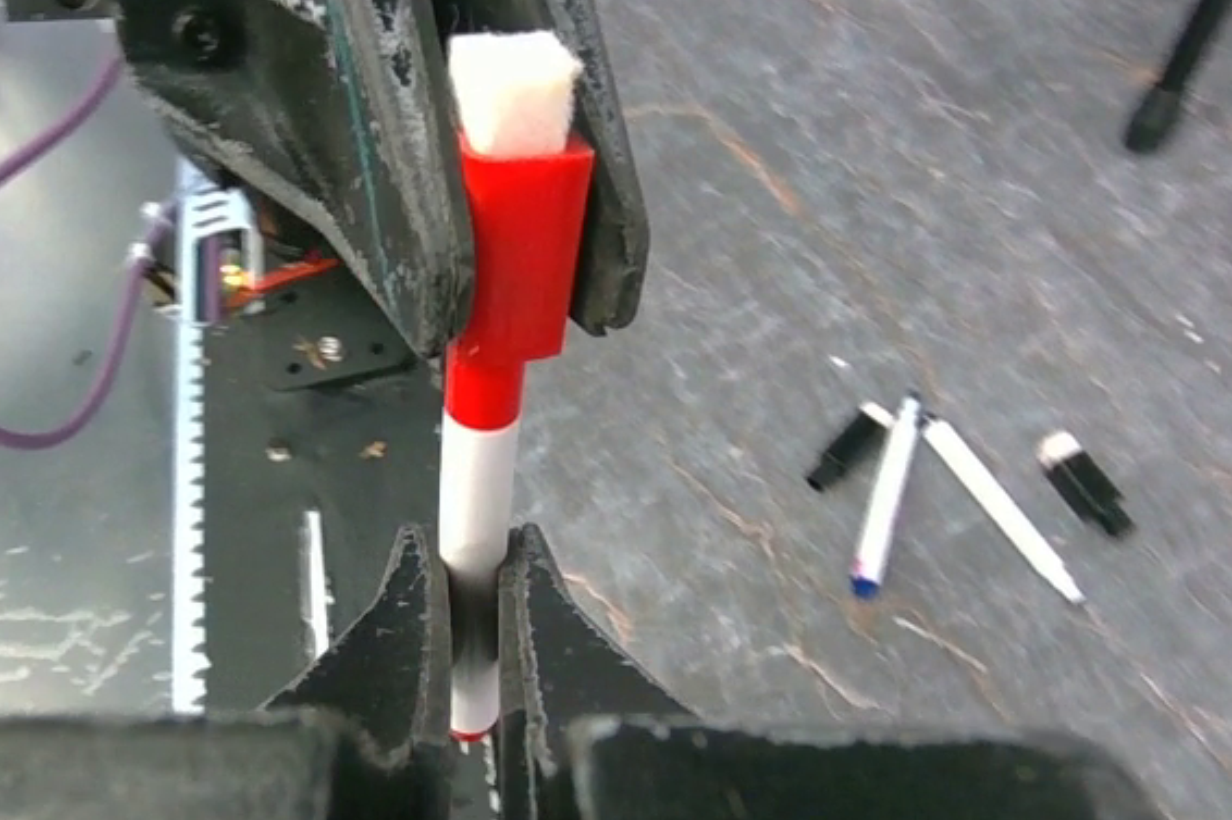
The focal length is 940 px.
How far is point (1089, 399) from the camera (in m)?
0.358
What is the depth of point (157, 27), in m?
0.128
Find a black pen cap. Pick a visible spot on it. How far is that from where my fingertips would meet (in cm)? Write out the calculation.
Where the fingertips would meet: pixel (481, 542), depth ≈ 15.0 cm
Black pen cap: pixel (858, 442), depth ≈ 35.9 cm
Forward = object depth - fingertip depth = 35.9 - 15.0 = 20.9 cm
Right of the fingertips ≈ 14.2 cm
Down from the fingertips ≈ -1.4 cm
Distance = √(forward² + right² + down²) = √(20.9² + 14.2² + (-1.4)²) = 25.3 cm
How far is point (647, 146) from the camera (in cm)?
45.4
